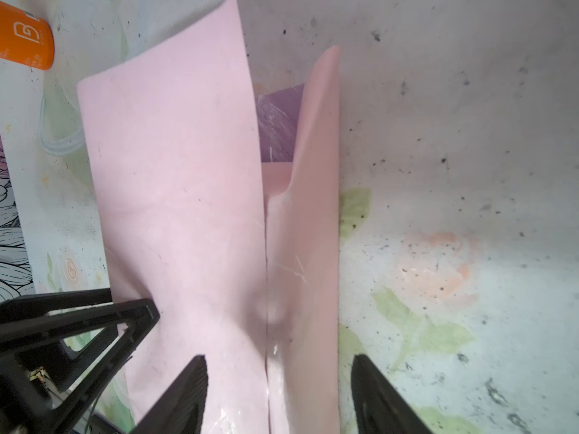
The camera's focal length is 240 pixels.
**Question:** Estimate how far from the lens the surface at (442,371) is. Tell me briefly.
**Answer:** The surface at (442,371) sits about 142 mm away.

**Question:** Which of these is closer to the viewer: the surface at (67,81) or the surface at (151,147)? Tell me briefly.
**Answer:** The surface at (151,147) is closest.

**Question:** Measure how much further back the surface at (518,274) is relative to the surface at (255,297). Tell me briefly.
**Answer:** I'd say 27 mm.

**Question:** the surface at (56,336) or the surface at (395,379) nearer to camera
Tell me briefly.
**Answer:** That would be the surface at (56,336).

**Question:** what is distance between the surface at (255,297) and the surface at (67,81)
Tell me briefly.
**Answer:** Straight line: 365 mm.

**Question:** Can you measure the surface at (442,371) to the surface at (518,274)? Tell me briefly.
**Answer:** ~66 mm

